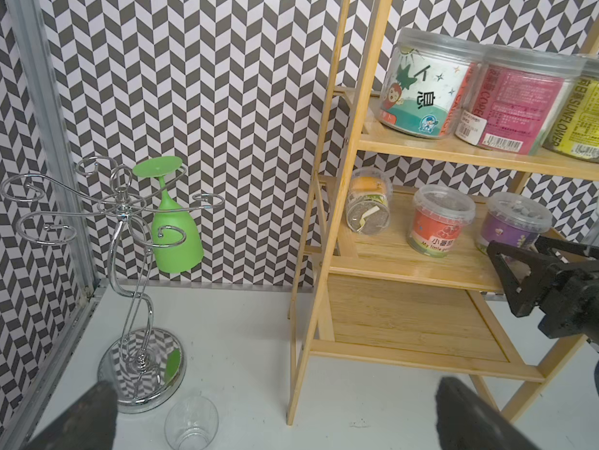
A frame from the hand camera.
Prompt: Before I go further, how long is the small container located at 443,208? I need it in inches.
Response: 3.4

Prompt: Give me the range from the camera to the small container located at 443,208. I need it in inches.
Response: 15.3

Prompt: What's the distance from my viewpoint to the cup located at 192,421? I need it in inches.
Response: 20.1

